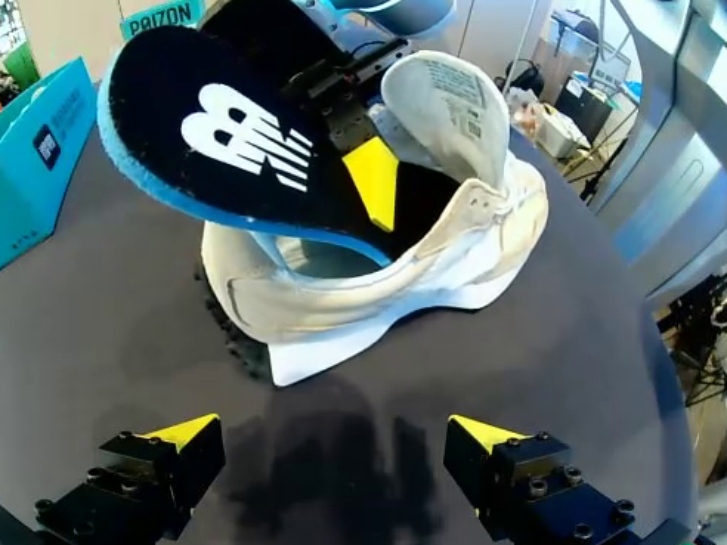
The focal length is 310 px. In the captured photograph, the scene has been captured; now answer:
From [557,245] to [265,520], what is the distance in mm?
350

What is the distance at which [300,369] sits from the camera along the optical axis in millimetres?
182

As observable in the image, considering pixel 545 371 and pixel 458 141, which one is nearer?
pixel 458 141

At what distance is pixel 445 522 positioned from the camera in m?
0.147

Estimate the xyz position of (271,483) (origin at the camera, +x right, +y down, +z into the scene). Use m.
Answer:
(-0.054, 0.127, 0.151)

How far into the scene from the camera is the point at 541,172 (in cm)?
35.3

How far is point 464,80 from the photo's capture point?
0.119 meters

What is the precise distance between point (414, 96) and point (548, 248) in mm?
219

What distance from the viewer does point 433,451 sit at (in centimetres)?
17.3

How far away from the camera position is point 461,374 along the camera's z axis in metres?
0.203

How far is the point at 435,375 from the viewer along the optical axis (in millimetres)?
200

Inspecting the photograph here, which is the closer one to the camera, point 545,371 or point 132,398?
point 132,398

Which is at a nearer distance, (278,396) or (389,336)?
(278,396)

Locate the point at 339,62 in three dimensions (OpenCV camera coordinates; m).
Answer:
(-0.011, -0.127, 0.157)

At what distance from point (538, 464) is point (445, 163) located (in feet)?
0.537

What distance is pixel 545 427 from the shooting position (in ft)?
0.607

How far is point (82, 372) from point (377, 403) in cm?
23.4
